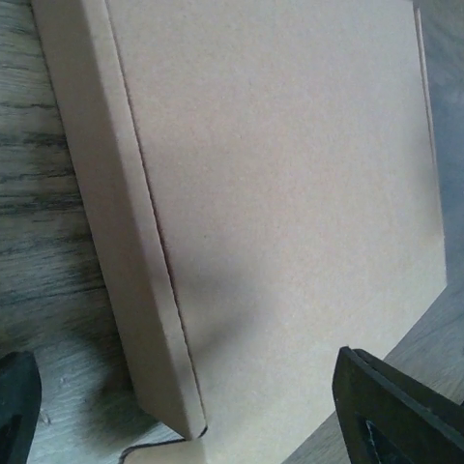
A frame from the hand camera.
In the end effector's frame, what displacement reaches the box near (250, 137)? Right: 0.8 inches; up: 2.0 inches; forward: 1.8 inches.
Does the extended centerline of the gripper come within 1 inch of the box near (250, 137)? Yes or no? No.
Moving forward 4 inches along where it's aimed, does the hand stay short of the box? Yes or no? No.
